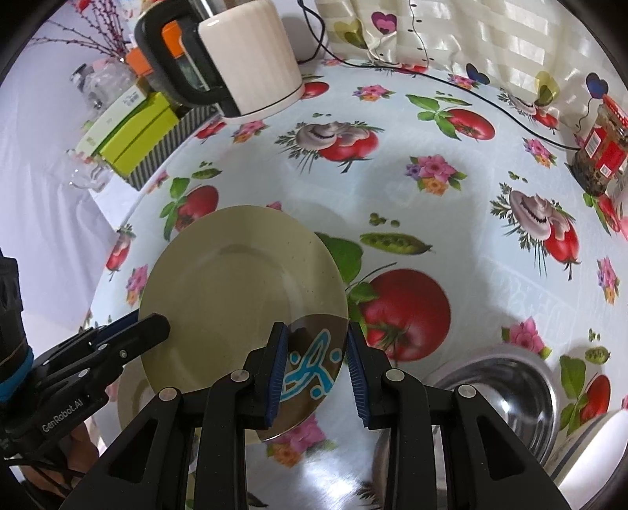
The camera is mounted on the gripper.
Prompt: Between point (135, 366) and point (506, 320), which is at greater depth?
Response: Point (135, 366) is further away.

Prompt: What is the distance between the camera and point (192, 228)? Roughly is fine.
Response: About 153 millimeters.

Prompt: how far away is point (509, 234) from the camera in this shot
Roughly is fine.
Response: Approximately 157 millimeters.

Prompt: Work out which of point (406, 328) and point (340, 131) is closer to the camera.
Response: Point (406, 328) is closer.

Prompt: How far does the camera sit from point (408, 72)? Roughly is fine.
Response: I'd estimate 279 millimeters.

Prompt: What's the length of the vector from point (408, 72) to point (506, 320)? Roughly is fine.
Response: Best guess: 388 millimeters.

